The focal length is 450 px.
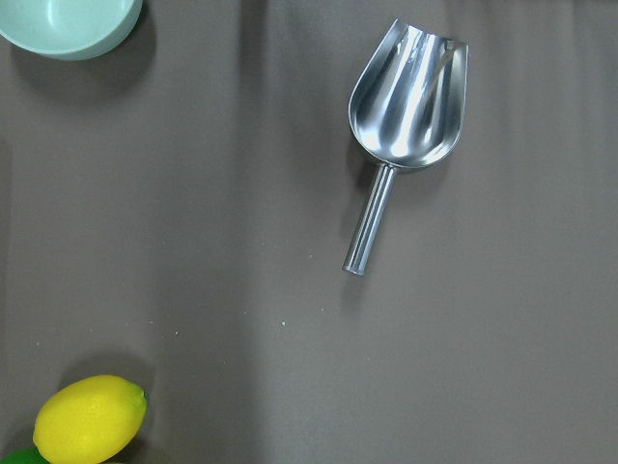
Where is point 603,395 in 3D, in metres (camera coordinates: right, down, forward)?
(0.270, 0.152, 0.410)

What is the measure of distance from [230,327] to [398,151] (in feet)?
0.715

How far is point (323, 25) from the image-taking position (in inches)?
16.64

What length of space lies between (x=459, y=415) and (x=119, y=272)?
33.7 cm

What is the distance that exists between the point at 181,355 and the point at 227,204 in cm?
14.4

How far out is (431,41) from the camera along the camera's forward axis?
410 mm

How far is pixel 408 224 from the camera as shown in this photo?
41.5cm

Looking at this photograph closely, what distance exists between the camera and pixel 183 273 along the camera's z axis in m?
0.409

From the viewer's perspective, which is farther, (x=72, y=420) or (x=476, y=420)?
(x=476, y=420)

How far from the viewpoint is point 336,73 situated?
1.380 feet

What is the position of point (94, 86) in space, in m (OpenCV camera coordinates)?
(-0.202, -0.134, 0.416)

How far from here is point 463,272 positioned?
413 mm

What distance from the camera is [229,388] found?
405 mm

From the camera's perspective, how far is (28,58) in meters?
0.416

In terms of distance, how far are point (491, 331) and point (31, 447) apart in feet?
1.413

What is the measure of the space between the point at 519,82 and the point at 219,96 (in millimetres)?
283

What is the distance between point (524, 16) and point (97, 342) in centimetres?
50.3

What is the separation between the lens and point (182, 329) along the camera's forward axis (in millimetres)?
407

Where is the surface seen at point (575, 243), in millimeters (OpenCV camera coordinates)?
(247, 12, 416)

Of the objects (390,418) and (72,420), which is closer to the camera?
(72,420)

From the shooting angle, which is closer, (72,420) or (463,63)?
(72,420)
